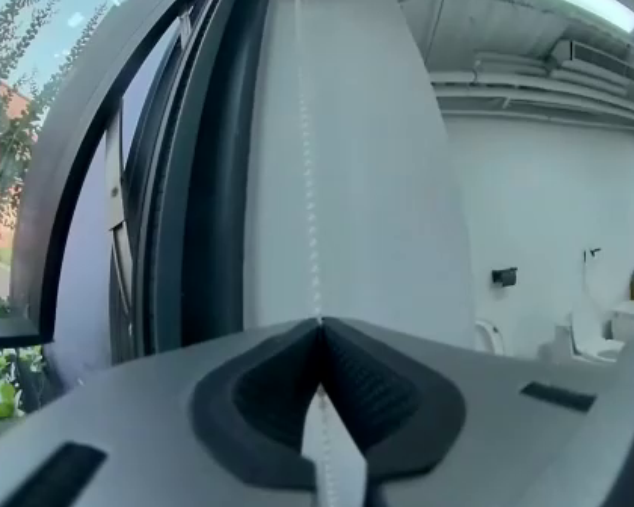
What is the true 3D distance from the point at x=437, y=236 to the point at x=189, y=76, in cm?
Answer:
That's roughly 30.1cm.
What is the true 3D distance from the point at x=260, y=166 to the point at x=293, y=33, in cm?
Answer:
That's roughly 23.3cm.
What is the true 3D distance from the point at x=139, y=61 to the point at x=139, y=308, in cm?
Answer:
That's roughly 34.4cm.
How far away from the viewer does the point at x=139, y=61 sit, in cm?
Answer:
That's 20.5cm.
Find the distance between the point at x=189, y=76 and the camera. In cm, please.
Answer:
The depth is 17.2cm.
